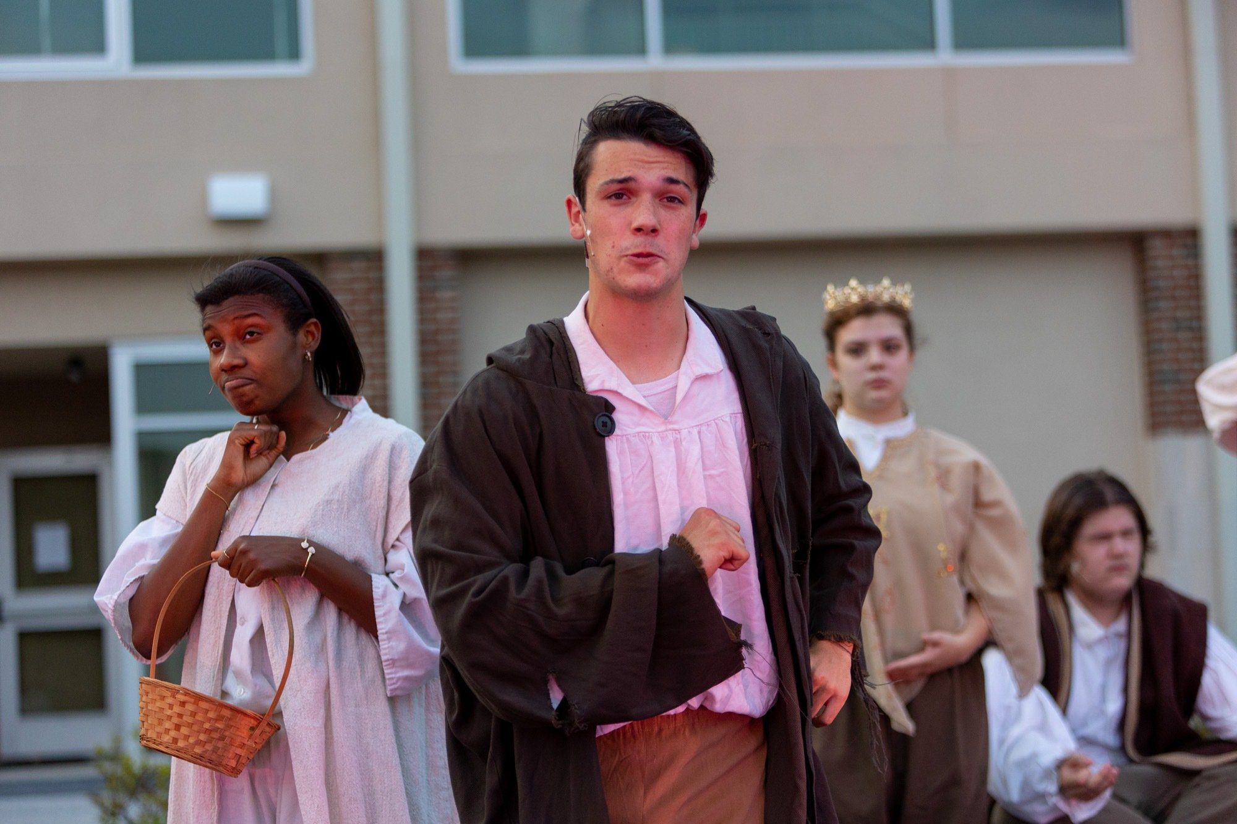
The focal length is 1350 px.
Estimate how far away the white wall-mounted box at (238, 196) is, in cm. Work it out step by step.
Edge pixels: (207, 196), (270, 196)
Actual size ≈ 38.5 cm
Size in the image = 270 − 207 = 63 px
Distance from the camera = focal length × actual size / size in the image = 1350 × 38.5 / 63 = 825.0 cm
